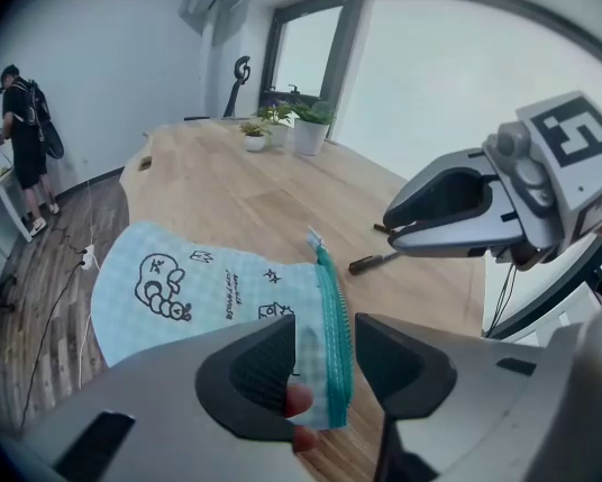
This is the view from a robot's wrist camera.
- Find the distance between the point at (338, 237) and the camera. Reply in plain English.
- The point at (338, 237) sits about 228 mm away.
- distance from camera to the point at (294, 181)? Reply in plain English.
- Estimated at 335 mm.
- Locate a pen and estimate the distance from the camera (mm). Write "n/a" for anything that's not in the picture.
- (371, 262), 191 mm
